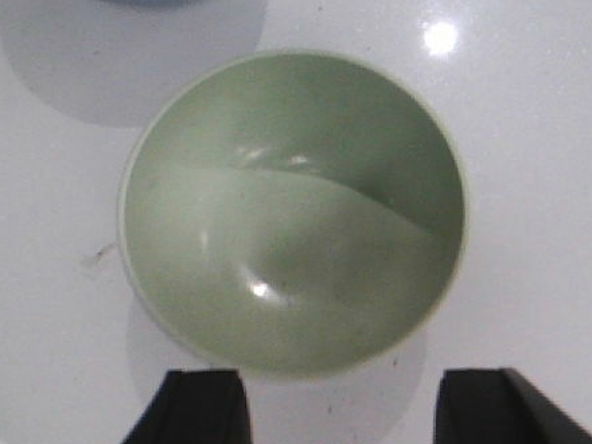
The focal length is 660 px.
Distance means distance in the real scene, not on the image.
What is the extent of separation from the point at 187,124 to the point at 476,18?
163 mm

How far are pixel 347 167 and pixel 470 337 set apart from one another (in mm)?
95

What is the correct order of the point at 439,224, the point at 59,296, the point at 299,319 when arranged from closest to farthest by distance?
1. the point at 439,224
2. the point at 299,319
3. the point at 59,296

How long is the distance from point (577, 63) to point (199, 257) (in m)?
0.208

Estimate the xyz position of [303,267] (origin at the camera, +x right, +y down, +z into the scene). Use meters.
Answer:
(0.003, 0.020, 0.298)

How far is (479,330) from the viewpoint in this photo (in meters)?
0.296

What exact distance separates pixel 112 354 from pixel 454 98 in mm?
202

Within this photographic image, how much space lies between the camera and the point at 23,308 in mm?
311

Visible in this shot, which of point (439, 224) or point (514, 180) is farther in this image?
point (514, 180)

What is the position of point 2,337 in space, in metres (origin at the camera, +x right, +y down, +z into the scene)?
(-0.133, 0.052, 0.309)

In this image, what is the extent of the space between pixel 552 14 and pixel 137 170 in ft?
0.728

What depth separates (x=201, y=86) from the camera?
265 mm

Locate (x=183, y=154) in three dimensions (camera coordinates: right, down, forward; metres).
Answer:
(-0.047, -0.028, 0.279)

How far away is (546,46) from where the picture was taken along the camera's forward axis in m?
0.331

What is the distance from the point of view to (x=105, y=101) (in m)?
0.336

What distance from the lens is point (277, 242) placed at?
30.2cm

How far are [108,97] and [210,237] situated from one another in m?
0.096

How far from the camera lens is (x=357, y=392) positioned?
0.292m

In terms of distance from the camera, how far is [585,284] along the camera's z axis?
11.76 inches

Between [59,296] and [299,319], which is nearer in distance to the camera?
[299,319]

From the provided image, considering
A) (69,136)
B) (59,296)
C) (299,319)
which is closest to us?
(299,319)

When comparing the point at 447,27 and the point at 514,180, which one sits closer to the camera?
the point at 514,180

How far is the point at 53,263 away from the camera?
316 millimetres
